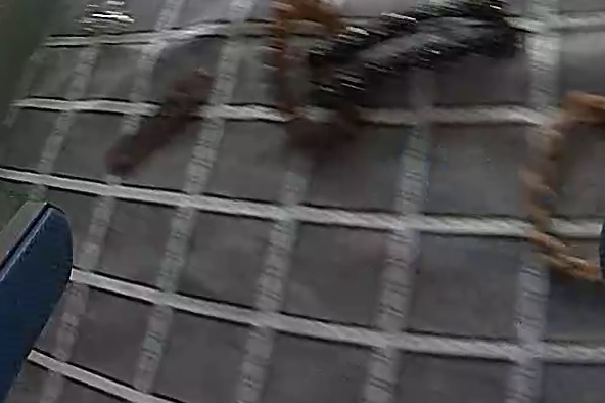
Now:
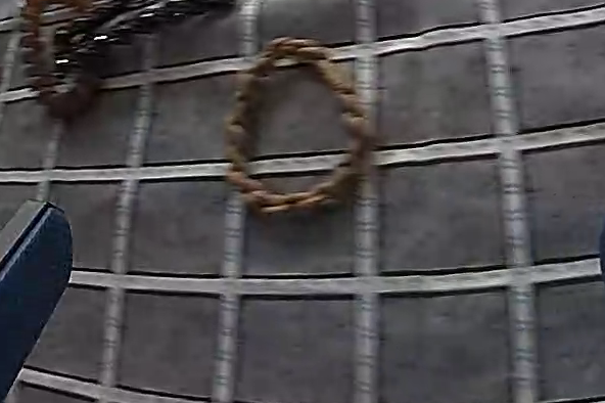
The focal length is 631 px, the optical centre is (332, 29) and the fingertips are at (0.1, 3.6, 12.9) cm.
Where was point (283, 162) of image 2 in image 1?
[586, 224]
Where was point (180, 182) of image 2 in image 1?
[469, 237]
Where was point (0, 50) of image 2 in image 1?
[212, 57]
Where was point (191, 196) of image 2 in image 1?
[482, 254]
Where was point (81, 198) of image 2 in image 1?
[337, 244]
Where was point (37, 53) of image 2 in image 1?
[281, 72]
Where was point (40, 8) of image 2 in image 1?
[288, 22]
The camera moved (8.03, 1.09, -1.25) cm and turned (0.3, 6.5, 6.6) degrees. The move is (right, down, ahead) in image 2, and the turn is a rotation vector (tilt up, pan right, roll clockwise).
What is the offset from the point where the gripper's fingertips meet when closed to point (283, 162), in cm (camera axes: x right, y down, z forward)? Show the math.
Match in image 1: (586, 224)
Lens distortion: too large to triangulate
Depth ≈ 19.7 cm
Right of the camera = (x − centre x) × depth ÷ focal length = (283 − 332) × 19.7 ÷ 631 = -1.5 cm
Down from the camera = (y − centre y) × depth ÷ focal length = (162 − 29) × 19.7 ÷ 631 = 4.2 cm
From the fingertips = (right, down, depth) − fingertips = (-1.5, 4.2, 19.7) − (0.1, 3.6, 12.9) = (-1.6, 0.6, 6.8) cm
Between the fingers? no
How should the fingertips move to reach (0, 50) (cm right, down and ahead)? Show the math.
Match in image 1: (212, 57)
Lens distortion: too large to triangulate
Depth ≈ 27.6 cm
Right of the camera ≈ -16.1 cm
Down from the camera ≈ 1.0 cm
From the fingertips = (right, down, depth) − fingertips = (-16.1, 1.0, 27.6) − (0.1, 3.6, 12.9) = (-16.2, -2.6, 14.7) cm
Between the fingers? no
